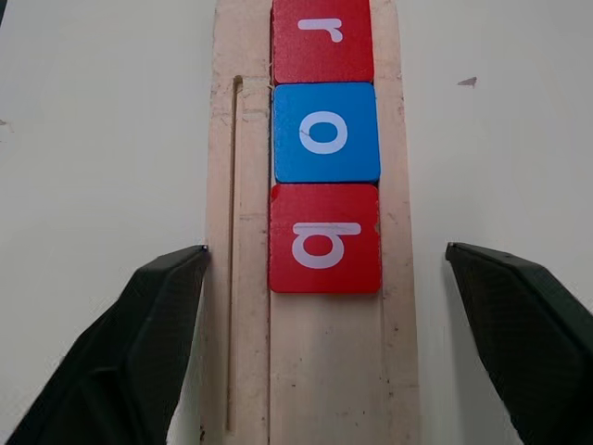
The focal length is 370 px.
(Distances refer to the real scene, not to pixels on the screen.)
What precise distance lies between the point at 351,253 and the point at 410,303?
2.1 cm

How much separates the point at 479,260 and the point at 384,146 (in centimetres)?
4.0

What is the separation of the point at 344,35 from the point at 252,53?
0.093 ft

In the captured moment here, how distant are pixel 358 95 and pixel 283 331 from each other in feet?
0.23

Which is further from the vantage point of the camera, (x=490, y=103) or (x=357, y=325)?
(x=490, y=103)

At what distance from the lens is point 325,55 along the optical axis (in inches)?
4.26

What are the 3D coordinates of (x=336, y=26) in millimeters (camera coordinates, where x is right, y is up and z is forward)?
(14, 60, 110)

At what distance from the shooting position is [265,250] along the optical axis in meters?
0.10

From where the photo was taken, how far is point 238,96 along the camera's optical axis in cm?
11.1

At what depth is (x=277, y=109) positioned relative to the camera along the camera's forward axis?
0.10m

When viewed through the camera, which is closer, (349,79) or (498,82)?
(349,79)

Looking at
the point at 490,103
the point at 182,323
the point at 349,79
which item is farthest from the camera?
the point at 490,103

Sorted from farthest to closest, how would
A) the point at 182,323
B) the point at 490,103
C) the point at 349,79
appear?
the point at 490,103
the point at 349,79
the point at 182,323

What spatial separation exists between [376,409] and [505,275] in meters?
0.05

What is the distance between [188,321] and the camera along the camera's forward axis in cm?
8.8

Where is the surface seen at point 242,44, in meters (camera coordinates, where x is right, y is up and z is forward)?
(-0.015, 0.056, 0.113)

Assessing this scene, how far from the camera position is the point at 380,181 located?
10.4cm

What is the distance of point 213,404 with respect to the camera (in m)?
0.10

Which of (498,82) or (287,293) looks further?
(498,82)

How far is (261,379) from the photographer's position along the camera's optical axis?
9.5 centimetres

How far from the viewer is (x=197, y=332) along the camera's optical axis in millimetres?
94

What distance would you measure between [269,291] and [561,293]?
65 mm

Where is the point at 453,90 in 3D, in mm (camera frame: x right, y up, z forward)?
(59, 49, 133)
